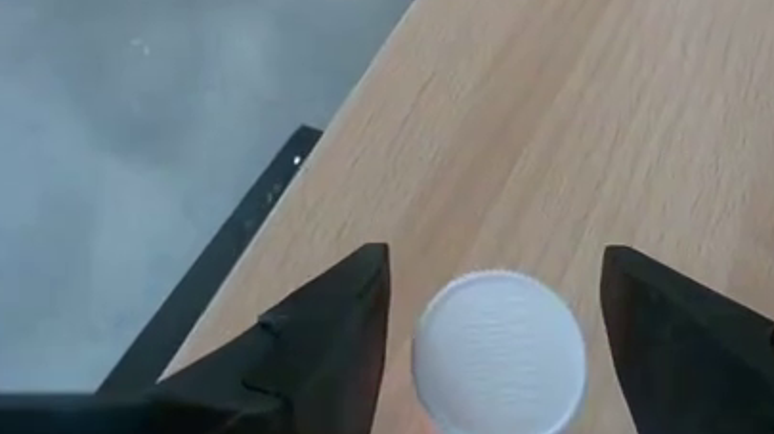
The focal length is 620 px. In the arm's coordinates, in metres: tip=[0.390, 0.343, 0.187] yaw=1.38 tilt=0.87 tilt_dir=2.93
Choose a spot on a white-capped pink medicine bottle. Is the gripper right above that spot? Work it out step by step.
White-capped pink medicine bottle: at (497, 364)
Spot straight below the gripper: (490, 340)
Gap right in the image ≈ -0.004 m
Gap up in the image ≈ -0.018 m
Image right, in the arm's axes = (cos(yaw), sin(yaw)) = (cos(1.38), sin(1.38)) = (0.190, 0.982)
Image up, in the arm's axes = (-sin(yaw), cos(yaw)) = (-0.982, 0.190)
Move = gap right × image right + gap up × image up = -0.004 × (0.190, 0.982) + (-0.018) × (-0.982, 0.190) = (0.017, -0.007) m
New position = tip + move = (0.390, 0.343) + (0.017, -0.007) = (0.407, 0.336) m
Length of the move = √(0.017² + (-0.007)²) = 0.018 m
Lined up (within 0.02 m)? 0.018 < 0.02, so yes
